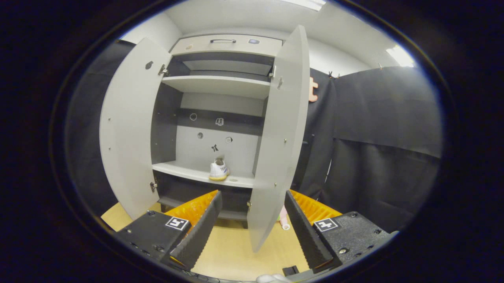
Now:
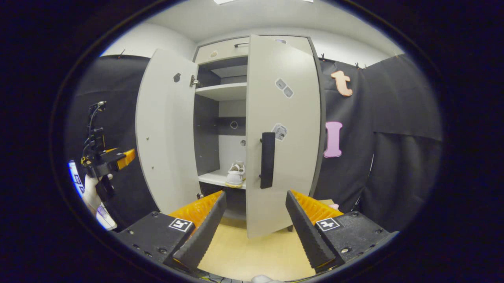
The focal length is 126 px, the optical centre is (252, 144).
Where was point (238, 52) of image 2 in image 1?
[211, 47]
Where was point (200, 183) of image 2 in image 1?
[154, 172]
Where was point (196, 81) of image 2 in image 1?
[165, 71]
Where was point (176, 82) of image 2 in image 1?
[147, 69]
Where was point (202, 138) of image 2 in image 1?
[160, 127]
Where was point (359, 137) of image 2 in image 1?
[318, 141]
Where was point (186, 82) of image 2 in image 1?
[155, 70]
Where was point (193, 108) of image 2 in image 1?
[156, 96]
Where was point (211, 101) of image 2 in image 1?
[175, 91]
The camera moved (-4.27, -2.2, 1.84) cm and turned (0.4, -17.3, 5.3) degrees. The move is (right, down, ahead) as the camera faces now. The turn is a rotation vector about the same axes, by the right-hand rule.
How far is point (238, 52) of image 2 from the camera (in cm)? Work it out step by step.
Match in image 1: (211, 47)
Lens distortion: too large to triangulate
Depth ~ 37.6 cm
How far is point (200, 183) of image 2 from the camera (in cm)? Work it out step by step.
Match in image 1: (154, 172)
Lens distortion: too large to triangulate
Depth ~ 54.0 cm
